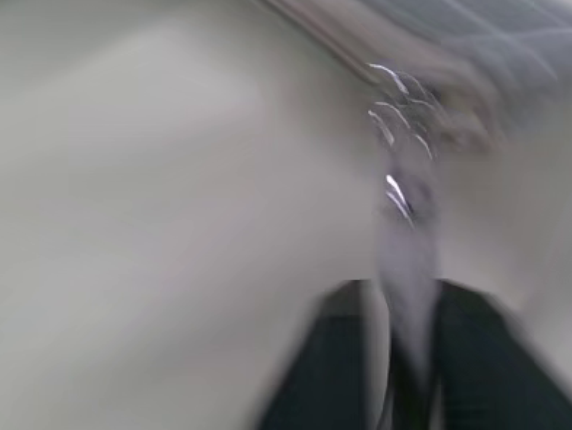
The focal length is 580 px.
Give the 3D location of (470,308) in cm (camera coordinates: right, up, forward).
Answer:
(2.5, -1.2, 7.4)

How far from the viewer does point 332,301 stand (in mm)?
78

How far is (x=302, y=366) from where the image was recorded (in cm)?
6.8

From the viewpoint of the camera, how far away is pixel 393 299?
0.269 ft

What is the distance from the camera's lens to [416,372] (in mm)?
75

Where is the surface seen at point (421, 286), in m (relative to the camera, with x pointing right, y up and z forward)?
(0.020, -0.010, 0.083)

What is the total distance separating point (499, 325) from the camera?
2.79 inches

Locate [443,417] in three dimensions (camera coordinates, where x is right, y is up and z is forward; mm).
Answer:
(19, -24, 65)

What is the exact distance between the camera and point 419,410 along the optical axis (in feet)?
0.243

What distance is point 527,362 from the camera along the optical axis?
6.7 cm

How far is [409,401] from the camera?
0.244ft

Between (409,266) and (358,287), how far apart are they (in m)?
0.011

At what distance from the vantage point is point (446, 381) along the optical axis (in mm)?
67
